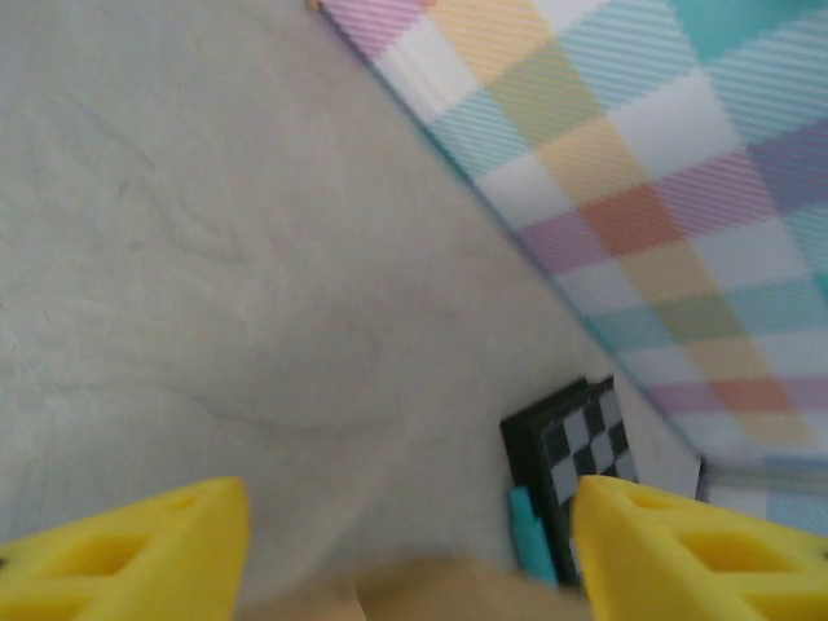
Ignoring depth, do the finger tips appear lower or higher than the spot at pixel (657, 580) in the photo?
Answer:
Higher
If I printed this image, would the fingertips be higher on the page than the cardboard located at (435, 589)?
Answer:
Yes
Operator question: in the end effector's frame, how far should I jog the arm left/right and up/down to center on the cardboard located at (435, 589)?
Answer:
Right by 10 millimetres and down by 103 millimetres
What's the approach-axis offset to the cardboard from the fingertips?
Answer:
56 millimetres
